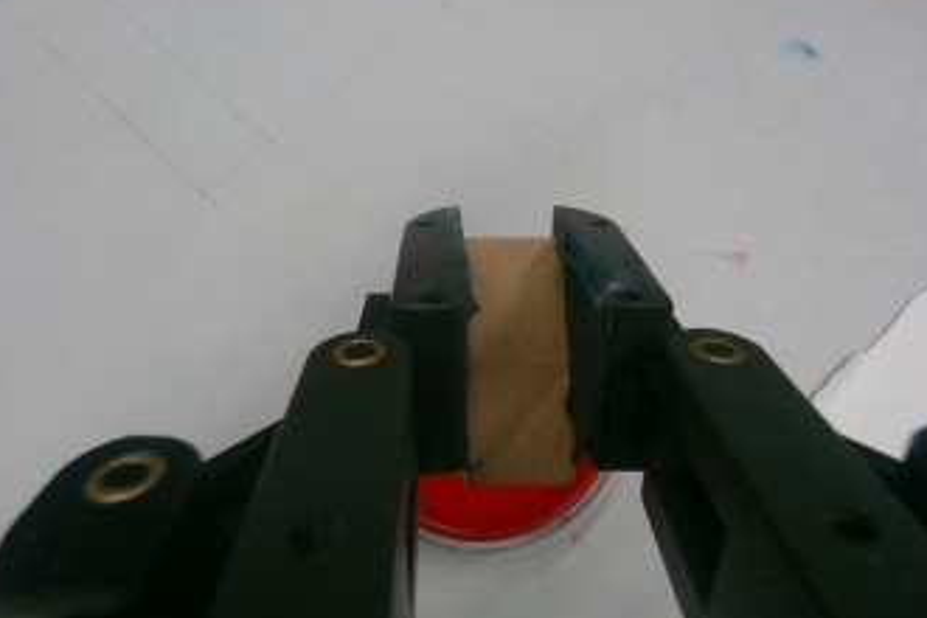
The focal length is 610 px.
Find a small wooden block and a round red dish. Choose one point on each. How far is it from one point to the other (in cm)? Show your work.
Small wooden block: pixel (518, 366), depth: about 9.6 cm
Round red dish: pixel (476, 515), depth: about 15.9 cm
Difference across the image: about 4.6 cm
Depth difference = 15.9 - 9.6 = 6.3 cm
Straight-line distance = sqrt(difference across the image^2 + depth difference^2) = sqrt(4.6^2 + 6.3^2) = 7.8 cm
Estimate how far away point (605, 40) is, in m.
0.232
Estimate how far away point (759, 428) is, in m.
0.065
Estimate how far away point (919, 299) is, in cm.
19.3
